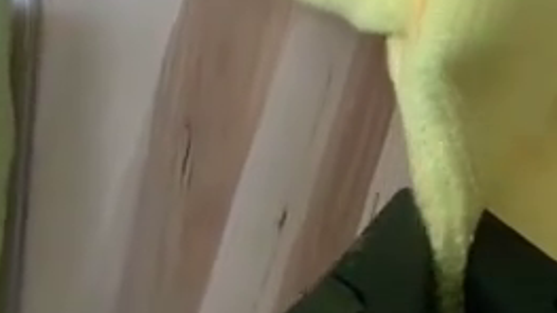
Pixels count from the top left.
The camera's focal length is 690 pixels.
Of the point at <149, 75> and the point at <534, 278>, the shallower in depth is the point at <534, 278>.
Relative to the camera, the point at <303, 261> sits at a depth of 0.222 m.
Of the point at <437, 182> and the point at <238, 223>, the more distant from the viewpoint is the point at <238, 223>.
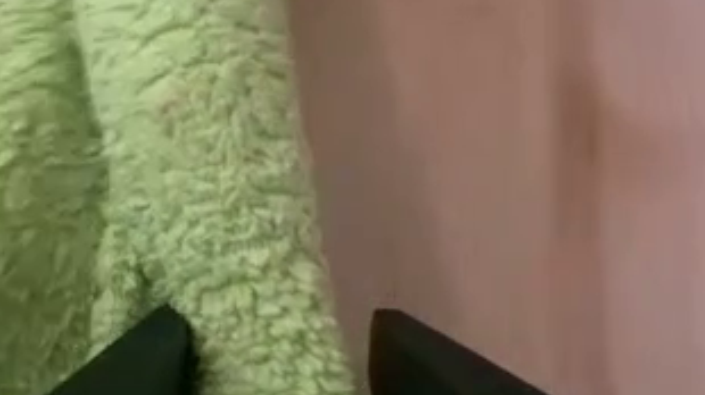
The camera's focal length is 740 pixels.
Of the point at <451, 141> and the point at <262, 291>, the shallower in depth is the point at <262, 291>.
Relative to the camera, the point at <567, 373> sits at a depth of 0.132 m.
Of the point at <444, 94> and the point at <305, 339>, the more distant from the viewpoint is the point at <444, 94>.
